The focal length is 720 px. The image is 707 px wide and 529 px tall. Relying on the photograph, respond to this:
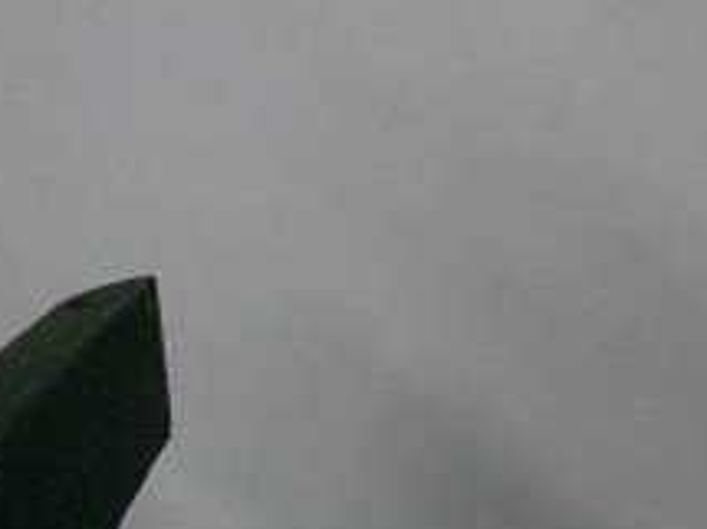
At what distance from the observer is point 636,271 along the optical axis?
0.563ft

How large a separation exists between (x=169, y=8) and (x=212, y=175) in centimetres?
6.7

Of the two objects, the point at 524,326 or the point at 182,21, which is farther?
the point at 182,21

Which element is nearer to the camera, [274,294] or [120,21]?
[274,294]

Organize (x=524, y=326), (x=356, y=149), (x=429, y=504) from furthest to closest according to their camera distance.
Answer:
(x=356, y=149), (x=524, y=326), (x=429, y=504)

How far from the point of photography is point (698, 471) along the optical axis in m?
0.145

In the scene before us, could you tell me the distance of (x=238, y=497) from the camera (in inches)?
5.61

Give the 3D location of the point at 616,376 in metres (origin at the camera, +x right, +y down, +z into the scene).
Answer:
(0.059, 0.025, 0.157)

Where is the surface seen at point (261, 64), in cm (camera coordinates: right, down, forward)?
(-2.6, -5.7, 20.7)

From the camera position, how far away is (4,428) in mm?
66

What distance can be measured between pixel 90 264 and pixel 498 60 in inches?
4.99

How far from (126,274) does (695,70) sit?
6.81 inches

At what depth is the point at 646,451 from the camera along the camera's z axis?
5.80 inches

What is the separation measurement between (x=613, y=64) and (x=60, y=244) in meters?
0.162

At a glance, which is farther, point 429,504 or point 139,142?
point 139,142

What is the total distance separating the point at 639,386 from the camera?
0.155 meters

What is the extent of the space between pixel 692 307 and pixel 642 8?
112 millimetres

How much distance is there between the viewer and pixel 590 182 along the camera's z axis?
0.610 feet

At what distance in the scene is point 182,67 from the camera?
20.6 centimetres

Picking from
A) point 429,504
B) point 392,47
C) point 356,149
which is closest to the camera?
point 429,504

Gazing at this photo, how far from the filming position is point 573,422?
5.94 inches

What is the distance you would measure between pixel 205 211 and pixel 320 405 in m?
0.058

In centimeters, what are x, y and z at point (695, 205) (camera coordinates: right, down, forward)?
(9.1, -1.6, 18.3)
